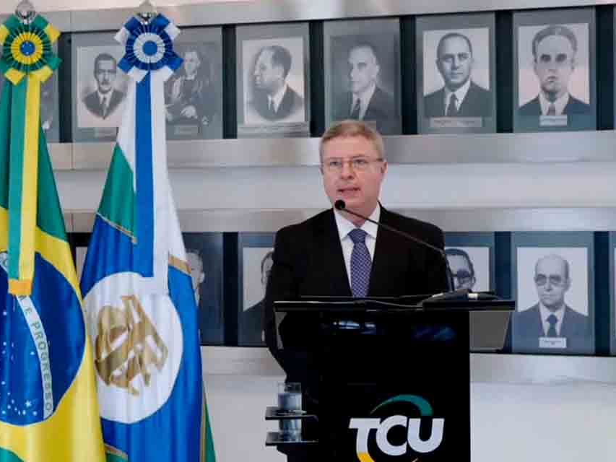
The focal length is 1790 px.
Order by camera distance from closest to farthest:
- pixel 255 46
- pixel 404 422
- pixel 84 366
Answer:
1. pixel 404 422
2. pixel 84 366
3. pixel 255 46

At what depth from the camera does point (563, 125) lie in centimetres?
562

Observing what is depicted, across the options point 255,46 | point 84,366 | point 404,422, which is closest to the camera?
point 404,422

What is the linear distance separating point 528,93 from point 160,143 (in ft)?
3.91

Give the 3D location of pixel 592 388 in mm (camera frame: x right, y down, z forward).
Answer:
(904, 501, 5690)

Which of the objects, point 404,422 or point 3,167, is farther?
point 3,167

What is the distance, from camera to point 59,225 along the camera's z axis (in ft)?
17.1

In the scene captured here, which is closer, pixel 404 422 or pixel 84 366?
pixel 404 422

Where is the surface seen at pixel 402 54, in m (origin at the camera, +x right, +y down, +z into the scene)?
(0.31, -0.57, 5.80)

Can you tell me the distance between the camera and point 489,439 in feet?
19.2

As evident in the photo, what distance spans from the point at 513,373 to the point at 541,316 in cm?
20

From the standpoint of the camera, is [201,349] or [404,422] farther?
[201,349]

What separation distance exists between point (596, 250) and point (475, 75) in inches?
26.6

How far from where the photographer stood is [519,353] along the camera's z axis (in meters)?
5.69

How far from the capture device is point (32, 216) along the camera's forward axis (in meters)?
5.00

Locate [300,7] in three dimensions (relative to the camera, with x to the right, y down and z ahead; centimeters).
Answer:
(-3, -74, 590)

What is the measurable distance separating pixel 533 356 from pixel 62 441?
152 cm

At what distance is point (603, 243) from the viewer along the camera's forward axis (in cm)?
559

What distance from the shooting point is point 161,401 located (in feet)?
17.2

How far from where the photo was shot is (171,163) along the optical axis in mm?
6013

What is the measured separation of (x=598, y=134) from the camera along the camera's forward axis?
5526 mm

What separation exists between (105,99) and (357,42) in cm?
94

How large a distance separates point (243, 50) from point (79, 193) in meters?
0.81
